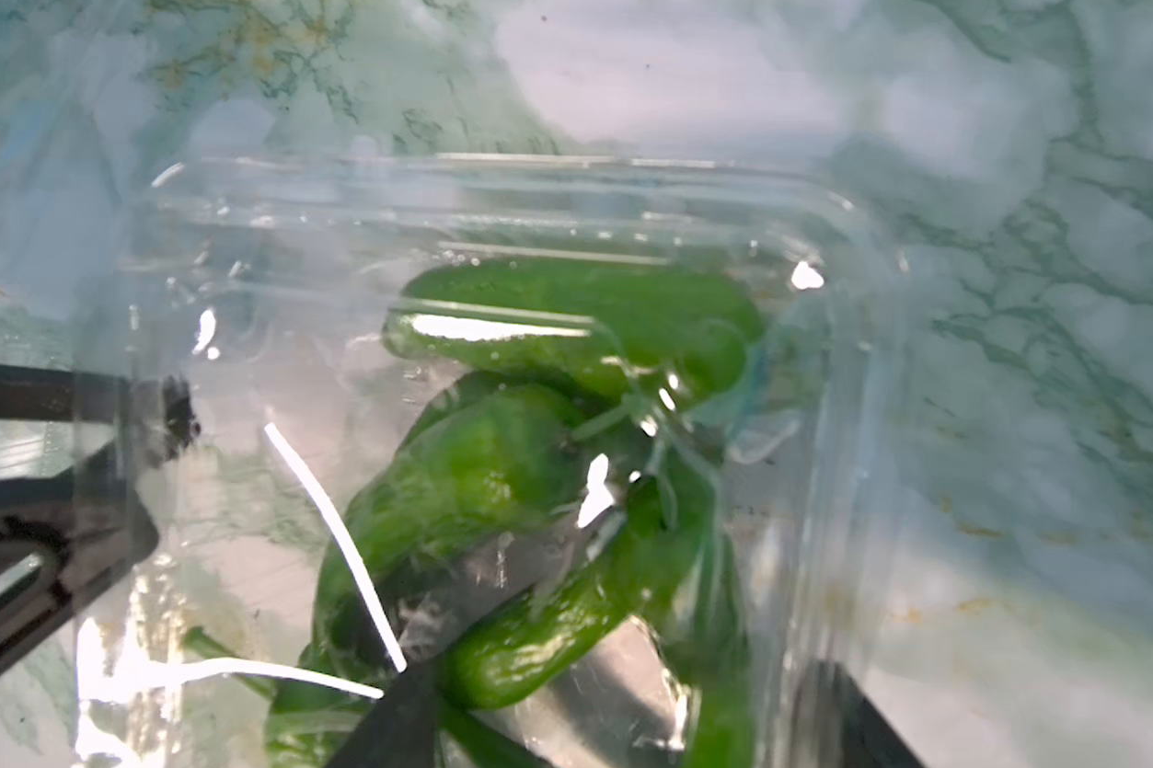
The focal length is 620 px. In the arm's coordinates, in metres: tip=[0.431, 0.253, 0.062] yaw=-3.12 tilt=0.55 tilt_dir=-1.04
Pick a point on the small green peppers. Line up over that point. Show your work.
Small green peppers: pixel (480, 475)
Where the gripper would land: (639, 634)
Gap right in the image: about -0.031 m
Gap up in the image: about 0.028 m
Image right, in the arm's axes = (cos(yaw), sin(yaw)) = (cos(-3.12), sin(-3.12)) = (-1.000, -0.022)
Image up, in the arm's axes = (-sin(yaw), cos(yaw)) = (0.022, -1.000)
Move = gap right * image right + gap up * image up = -0.031 * (-1.000, -0.022) + 0.028 * (0.022, -1.000) = (0.032, -0.027) m
Goal = tip + move = (0.431, 0.253) + (0.032, -0.027) = (0.463, 0.226) m
Length of the move = sqrt(0.032^2 + (-0.027)^2) = 0.042 m
Already lined up (within 0.02 m)? 0.042 >= 0.02, so no
